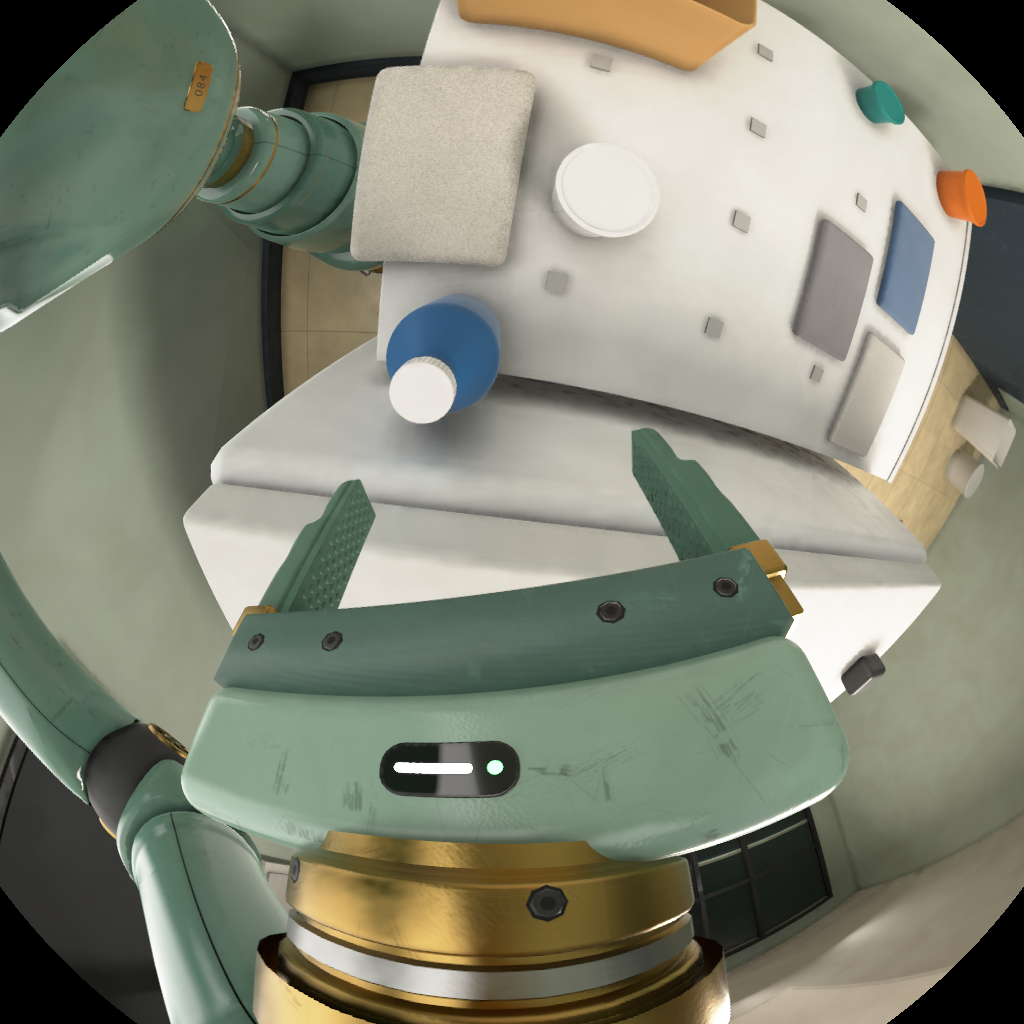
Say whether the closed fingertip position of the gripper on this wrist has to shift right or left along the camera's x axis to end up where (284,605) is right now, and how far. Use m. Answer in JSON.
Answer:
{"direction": "left", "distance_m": 0.058}

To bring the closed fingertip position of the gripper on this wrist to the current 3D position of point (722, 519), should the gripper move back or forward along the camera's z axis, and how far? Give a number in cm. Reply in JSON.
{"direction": "back", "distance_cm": 6.3}

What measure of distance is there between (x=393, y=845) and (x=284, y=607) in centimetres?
8.1

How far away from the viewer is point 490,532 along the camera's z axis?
0.936 ft

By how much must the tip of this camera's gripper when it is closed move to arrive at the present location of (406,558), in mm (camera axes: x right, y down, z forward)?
(-66, 47, 104)

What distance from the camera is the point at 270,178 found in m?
0.346

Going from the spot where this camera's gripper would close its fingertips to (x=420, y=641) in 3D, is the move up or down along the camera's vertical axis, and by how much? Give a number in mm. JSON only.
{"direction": "down", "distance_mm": 37}

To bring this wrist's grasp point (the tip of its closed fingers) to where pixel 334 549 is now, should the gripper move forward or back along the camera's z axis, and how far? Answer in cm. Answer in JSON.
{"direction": "back", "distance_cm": 3.0}

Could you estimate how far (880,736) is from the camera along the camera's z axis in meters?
2.019

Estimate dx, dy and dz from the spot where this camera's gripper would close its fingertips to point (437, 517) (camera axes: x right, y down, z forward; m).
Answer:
(-0.050, 0.019, 0.137)

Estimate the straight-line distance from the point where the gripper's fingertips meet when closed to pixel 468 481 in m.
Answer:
0.159

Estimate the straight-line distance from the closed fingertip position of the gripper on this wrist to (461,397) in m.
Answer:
0.159

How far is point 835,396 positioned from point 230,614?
35.43 inches

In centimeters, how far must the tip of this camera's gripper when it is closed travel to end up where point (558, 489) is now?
17.4

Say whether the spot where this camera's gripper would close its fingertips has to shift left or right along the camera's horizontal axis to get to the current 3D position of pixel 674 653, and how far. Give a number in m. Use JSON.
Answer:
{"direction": "right", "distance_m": 0.031}

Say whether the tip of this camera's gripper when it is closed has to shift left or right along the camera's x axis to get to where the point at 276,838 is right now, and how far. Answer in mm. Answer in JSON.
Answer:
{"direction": "left", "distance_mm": 28}

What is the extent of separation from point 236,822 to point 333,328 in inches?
56.76

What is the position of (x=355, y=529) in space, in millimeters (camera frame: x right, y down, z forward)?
(-60, 7, 139)

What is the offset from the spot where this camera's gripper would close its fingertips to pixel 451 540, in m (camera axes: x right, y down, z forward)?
(-0.036, 0.036, 0.119)

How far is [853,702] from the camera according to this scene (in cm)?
252.0
